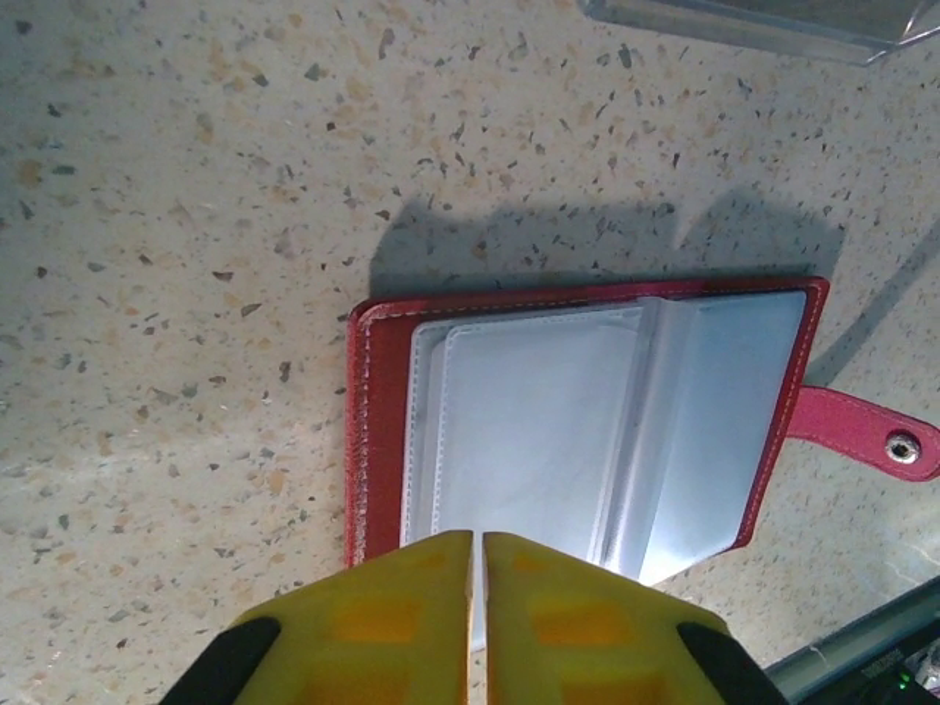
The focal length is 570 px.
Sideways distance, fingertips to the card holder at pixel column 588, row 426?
right: 2.8 cm
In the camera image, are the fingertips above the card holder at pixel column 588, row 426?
no
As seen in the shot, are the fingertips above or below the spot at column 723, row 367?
below
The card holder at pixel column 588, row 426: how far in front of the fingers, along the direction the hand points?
approximately 5.3 cm
